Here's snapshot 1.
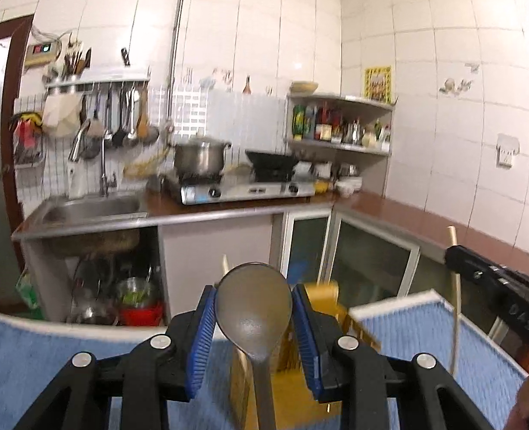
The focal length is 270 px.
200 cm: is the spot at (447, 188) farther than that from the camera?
No

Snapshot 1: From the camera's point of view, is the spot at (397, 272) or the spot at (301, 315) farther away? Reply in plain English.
The spot at (397, 272) is further away.

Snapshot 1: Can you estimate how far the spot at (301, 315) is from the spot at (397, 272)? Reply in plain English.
120.0 cm or so.

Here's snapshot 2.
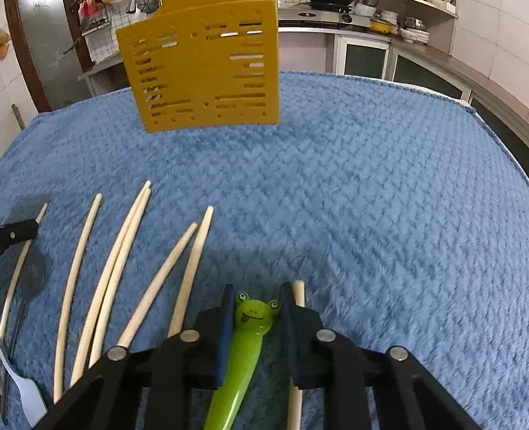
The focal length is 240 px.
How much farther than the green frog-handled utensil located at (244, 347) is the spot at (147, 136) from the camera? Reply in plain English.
Around 14.3 cm, I think.

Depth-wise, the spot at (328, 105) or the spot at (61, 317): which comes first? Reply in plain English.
Pretty sure it's the spot at (61, 317).

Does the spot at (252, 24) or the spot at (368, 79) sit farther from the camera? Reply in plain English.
I'd go with the spot at (368, 79).

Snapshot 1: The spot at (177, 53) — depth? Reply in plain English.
The spot at (177, 53) sits about 129.3 cm away.

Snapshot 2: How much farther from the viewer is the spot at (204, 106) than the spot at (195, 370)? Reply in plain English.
Close to 16.4 cm.

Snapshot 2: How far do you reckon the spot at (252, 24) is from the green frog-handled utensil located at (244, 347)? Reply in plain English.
Straight line: 23.1 cm.

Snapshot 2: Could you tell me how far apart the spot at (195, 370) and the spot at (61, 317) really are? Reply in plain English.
Approximately 12.2 cm.

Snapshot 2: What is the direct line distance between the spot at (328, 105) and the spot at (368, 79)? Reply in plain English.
15.4 cm

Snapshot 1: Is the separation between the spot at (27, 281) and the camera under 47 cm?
No

